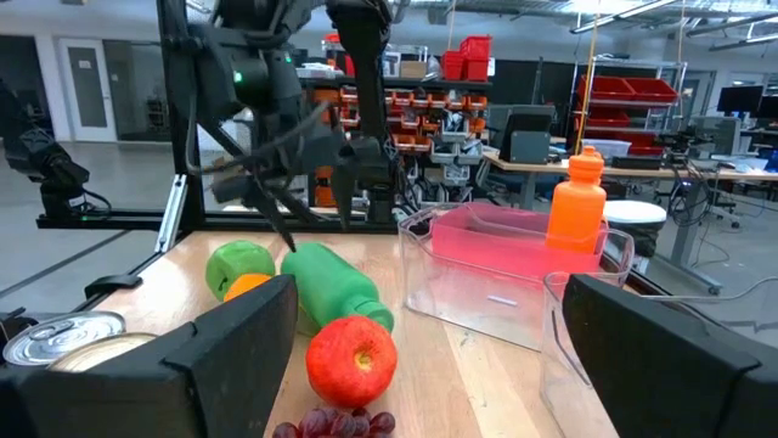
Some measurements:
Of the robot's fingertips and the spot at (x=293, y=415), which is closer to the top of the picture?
the robot's fingertips

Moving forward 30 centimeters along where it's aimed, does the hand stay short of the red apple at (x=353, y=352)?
no

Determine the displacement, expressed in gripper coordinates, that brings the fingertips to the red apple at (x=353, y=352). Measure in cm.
4.2 centimeters to the left, then 14.9 centimeters down, then 15.3 centimeters forward

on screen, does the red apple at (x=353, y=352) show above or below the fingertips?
below

